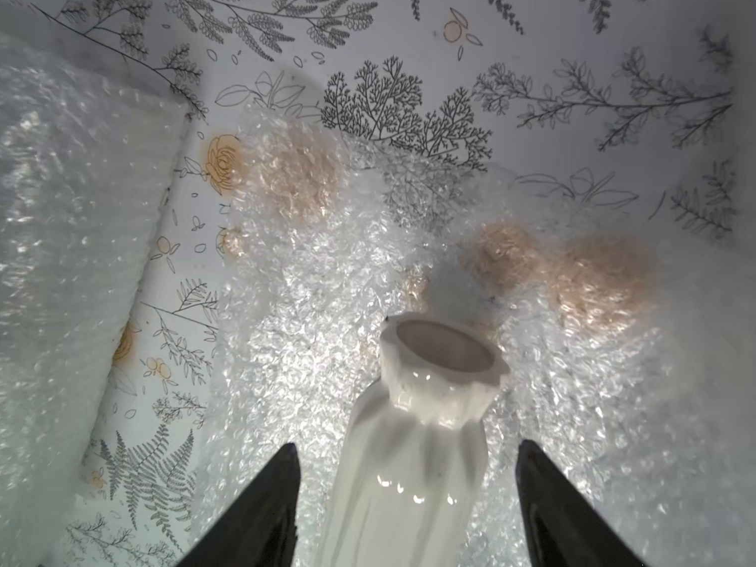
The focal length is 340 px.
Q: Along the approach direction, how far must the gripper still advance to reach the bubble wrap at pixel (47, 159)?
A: Estimated 0.068 metres.
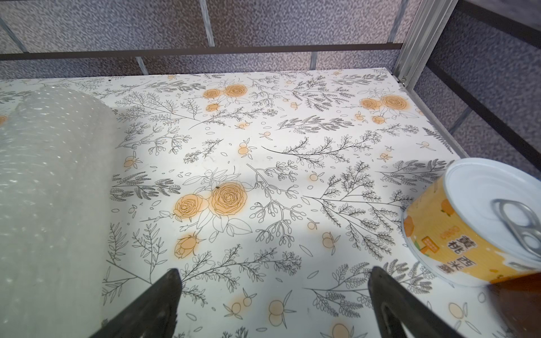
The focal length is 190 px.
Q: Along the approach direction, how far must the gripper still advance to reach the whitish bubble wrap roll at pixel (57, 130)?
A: Estimated 0.102 metres.
